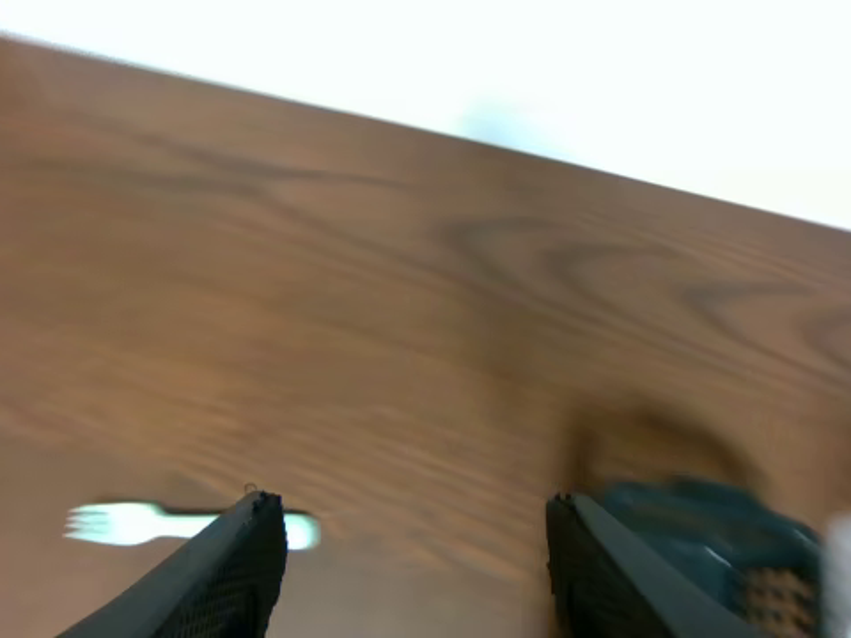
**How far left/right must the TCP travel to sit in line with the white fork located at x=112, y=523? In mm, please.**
Left 203 mm

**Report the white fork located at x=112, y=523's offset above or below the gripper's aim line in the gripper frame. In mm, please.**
Down 224 mm

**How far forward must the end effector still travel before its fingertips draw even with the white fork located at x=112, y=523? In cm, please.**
21.8 cm

